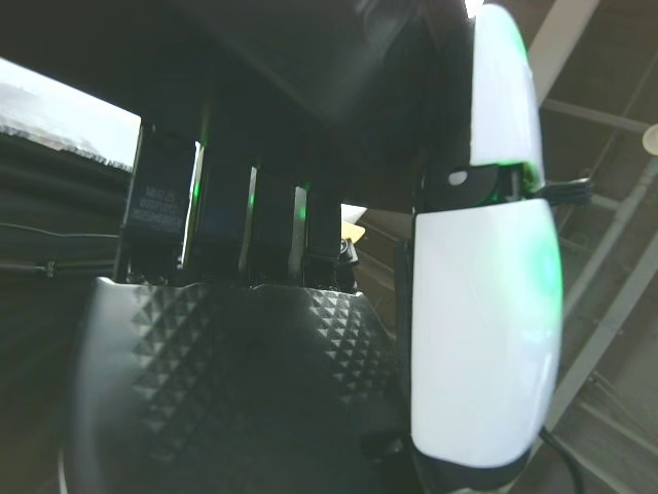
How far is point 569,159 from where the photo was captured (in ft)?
6.933

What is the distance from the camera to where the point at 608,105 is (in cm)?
210.0

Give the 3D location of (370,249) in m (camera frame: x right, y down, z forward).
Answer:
(0.230, -0.165, 2.576)

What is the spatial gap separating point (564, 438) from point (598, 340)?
701 mm

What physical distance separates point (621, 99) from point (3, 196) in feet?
9.622

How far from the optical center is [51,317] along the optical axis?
1.573 feet

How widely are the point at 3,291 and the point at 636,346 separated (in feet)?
8.872

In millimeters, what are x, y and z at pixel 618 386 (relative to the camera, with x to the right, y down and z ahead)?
(1686, 695, 2017)

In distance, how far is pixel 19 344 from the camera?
1.426 ft

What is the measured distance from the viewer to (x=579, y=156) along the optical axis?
2.093 metres

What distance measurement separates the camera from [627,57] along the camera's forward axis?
2.116 m

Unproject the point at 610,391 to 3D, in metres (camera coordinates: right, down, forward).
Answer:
(1.647, 0.731, 2.033)

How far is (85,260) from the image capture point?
1.748 feet

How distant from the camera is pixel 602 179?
201.8cm

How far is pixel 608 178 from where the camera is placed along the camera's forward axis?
2.009 m

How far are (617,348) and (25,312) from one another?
8.651 ft

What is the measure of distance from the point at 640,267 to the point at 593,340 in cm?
48.6
